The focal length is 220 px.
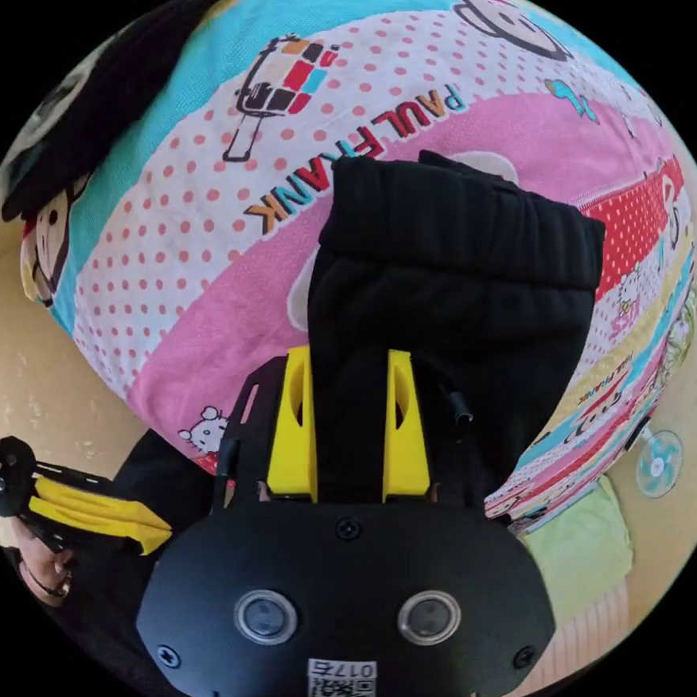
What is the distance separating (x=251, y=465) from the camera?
0.206 feet

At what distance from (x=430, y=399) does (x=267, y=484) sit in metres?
0.068

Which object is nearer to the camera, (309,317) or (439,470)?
(439,470)

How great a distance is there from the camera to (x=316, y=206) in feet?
0.289

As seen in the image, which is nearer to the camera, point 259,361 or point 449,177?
point 449,177

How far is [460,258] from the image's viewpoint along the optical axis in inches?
3.57

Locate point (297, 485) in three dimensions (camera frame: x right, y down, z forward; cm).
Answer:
(-1.5, 4.1, 5.8)

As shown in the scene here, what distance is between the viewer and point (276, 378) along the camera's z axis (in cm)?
9.6

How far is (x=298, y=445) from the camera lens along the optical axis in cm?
7.0

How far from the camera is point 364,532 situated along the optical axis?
42 mm

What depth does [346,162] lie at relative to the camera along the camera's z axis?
76 mm

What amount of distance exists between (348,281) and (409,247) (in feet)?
0.101

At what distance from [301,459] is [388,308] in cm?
7.3

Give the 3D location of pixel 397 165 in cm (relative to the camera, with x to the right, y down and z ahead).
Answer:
(2.1, -7.9, 7.6)

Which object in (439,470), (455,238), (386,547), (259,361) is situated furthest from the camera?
(259,361)

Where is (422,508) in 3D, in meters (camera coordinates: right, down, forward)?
(0.019, 0.041, 0.047)

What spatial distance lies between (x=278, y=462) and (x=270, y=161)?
12.1 cm

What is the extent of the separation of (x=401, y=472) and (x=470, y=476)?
0.024 m

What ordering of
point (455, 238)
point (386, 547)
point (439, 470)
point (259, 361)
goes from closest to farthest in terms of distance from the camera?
point (386, 547), point (439, 470), point (455, 238), point (259, 361)

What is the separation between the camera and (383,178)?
78 mm

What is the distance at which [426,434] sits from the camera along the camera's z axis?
73 mm

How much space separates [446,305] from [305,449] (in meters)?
0.088
